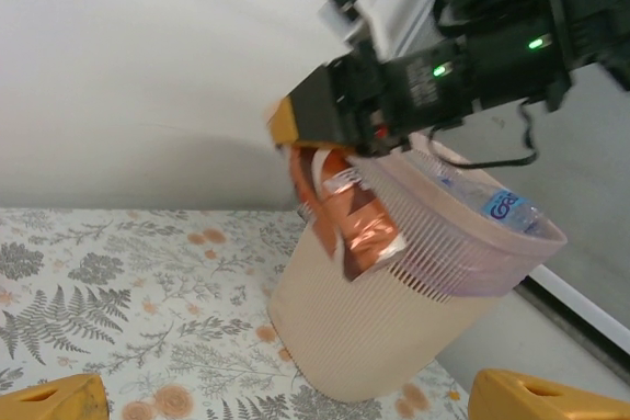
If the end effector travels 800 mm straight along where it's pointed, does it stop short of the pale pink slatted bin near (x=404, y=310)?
no
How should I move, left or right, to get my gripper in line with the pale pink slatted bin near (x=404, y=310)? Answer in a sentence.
In this image, the pale pink slatted bin near (x=404, y=310) sits on the gripper's right.
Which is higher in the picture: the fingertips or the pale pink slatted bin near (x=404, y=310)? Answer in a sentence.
The pale pink slatted bin near (x=404, y=310) is higher in the picture.
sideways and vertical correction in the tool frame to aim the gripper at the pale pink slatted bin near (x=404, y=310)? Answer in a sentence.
In gripper coordinates, pointing the fingers straight at the pale pink slatted bin near (x=404, y=310) calls for a shift of 131 mm right and 206 mm down.
